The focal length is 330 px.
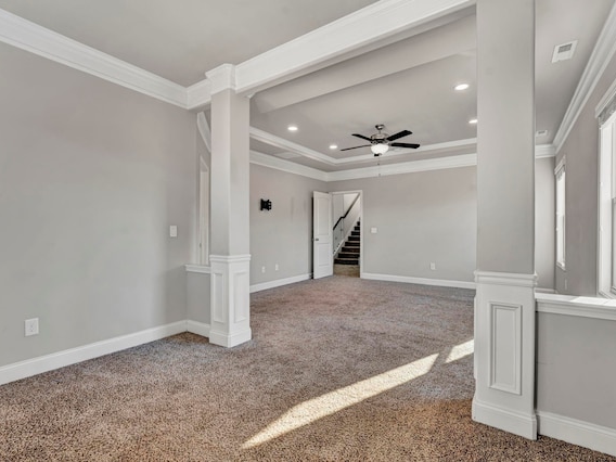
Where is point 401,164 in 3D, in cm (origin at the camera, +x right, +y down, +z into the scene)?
(205, -146, 713)

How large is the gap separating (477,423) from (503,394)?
0.80 ft

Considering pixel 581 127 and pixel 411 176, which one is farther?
pixel 411 176

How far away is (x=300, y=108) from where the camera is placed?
4180 millimetres

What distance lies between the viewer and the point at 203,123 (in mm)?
4052

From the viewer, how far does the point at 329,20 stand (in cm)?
248

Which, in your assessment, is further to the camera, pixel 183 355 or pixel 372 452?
pixel 183 355

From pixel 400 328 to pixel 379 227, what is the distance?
12.9 ft

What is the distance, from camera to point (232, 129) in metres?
3.29

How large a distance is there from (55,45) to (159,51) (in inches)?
31.4

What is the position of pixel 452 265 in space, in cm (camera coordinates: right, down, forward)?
(296, 70, 665)

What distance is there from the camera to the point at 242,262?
3417 mm

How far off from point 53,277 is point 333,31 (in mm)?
3031

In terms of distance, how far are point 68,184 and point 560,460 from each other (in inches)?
153

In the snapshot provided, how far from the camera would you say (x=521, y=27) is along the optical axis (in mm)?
1833

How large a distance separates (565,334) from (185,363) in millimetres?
2772

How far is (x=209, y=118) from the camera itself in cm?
413

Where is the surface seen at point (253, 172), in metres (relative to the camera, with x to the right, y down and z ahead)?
(-1.05, -1.11, 6.26)

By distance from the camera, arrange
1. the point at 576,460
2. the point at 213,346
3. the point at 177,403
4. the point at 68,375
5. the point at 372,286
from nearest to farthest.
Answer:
the point at 576,460 < the point at 177,403 < the point at 68,375 < the point at 213,346 < the point at 372,286

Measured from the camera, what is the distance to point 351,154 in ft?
21.7

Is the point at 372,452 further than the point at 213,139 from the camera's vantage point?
No

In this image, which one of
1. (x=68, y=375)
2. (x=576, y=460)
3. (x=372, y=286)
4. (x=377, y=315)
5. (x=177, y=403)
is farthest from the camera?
(x=372, y=286)

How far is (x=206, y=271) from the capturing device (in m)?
3.60
